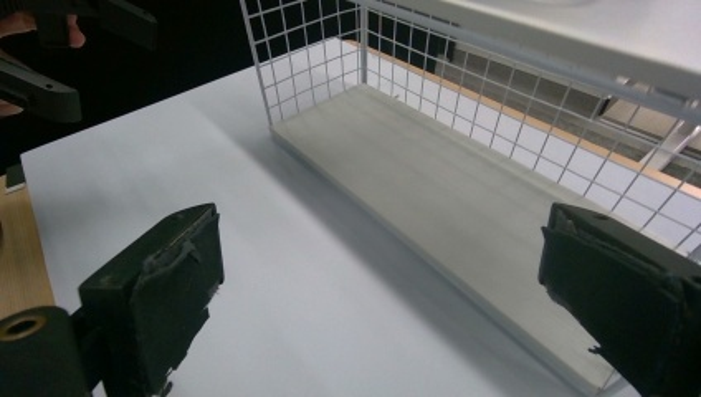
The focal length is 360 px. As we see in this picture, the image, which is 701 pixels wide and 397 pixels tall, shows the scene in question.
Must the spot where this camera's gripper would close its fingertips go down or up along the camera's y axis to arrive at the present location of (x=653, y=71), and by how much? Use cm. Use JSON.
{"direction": "up", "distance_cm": 5.0}

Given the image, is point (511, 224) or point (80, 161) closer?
point (511, 224)

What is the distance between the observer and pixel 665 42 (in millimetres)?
131

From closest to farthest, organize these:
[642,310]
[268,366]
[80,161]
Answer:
[642,310]
[268,366]
[80,161]

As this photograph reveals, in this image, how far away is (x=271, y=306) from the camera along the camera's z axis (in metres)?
0.287

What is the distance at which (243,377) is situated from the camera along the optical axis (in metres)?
0.251

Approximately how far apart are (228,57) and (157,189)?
0.557m

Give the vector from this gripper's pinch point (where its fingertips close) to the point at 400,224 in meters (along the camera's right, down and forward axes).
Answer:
(0.036, 0.017, 0.206)

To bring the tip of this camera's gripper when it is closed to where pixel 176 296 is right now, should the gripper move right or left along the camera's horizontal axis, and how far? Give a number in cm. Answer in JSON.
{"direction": "left", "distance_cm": 4.3}

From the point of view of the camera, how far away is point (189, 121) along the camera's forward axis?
47.6 centimetres

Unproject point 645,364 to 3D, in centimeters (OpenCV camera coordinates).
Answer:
(5.3, 3.0, 6.4)

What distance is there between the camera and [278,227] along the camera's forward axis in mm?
343

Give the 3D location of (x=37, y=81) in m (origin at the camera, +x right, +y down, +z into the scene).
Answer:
(-0.167, -0.062, 0.190)

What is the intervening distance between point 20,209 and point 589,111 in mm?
1795

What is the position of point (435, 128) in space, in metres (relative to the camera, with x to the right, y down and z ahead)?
(0.098, -0.080, 0.413)

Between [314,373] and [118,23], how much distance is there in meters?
0.290

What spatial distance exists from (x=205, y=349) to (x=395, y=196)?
204 millimetres

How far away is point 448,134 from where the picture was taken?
1.322ft

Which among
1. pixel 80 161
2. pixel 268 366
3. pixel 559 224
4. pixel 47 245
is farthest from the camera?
pixel 80 161

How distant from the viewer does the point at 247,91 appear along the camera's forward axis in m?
0.523

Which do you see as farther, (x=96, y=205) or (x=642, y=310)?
(x=96, y=205)

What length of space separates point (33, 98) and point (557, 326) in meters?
0.347

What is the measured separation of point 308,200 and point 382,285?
12.0 cm

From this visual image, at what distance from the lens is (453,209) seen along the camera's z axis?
327 mm

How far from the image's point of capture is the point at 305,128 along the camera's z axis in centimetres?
42.8

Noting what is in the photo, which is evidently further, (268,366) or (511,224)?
(511,224)

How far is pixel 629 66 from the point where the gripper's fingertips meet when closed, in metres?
0.107
